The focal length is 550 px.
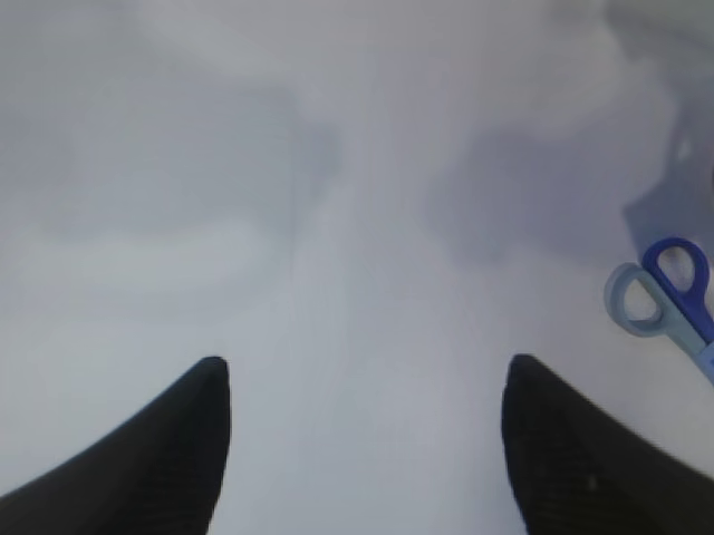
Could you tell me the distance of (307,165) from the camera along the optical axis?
0.806ft

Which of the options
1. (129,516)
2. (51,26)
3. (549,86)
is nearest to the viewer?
(129,516)

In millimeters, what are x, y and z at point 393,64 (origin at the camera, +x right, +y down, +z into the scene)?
(16, -83, 246)

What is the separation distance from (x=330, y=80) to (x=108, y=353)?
0.155m

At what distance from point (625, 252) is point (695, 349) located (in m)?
0.058

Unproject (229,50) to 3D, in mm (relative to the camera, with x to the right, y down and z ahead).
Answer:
(-55, -86, 238)

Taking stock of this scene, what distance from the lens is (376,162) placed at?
24.9 cm

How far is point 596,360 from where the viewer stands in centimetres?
26.8

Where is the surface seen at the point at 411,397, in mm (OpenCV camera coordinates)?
(25, 70, 260)

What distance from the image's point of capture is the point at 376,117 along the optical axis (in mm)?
247

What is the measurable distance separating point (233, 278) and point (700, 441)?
0.244 meters

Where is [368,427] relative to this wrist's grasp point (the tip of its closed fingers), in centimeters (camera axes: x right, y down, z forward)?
(0.3, 5.2, 13.8)

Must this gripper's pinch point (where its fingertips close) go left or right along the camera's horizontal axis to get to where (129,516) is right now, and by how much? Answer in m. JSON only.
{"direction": "left", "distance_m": 0.032}

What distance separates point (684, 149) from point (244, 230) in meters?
0.210

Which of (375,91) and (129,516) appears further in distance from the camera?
(375,91)

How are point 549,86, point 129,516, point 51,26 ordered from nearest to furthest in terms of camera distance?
1. point 129,516
2. point 51,26
3. point 549,86

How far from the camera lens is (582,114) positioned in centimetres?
25.7

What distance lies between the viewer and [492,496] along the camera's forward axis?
0.879 feet

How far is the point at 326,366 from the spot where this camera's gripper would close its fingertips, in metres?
0.137

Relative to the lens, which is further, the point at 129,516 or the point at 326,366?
the point at 326,366

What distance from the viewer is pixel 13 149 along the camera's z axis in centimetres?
23.2

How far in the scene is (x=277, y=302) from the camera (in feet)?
0.819

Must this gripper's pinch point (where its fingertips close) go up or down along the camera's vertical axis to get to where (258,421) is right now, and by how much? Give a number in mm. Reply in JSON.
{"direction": "down", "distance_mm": 48}

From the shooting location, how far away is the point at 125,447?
82 millimetres

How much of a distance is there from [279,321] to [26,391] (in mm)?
113

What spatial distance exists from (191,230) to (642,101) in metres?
0.216
